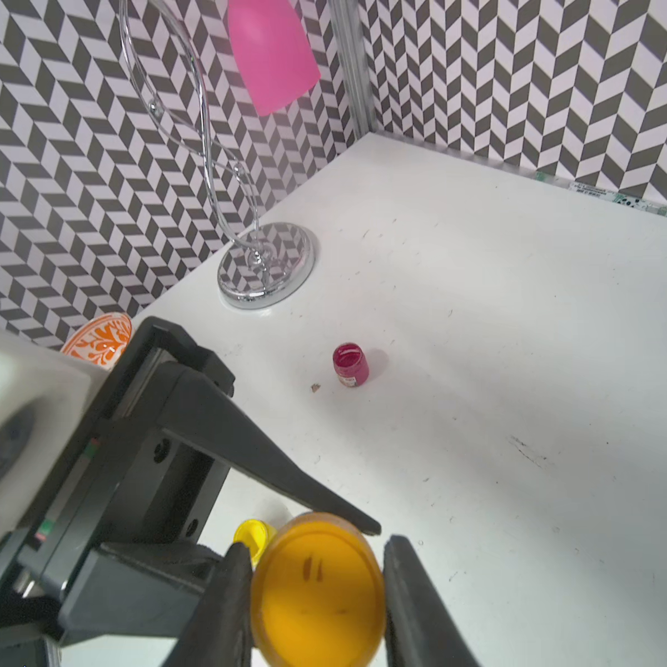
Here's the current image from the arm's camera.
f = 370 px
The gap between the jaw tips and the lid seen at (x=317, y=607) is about 0.9 cm.
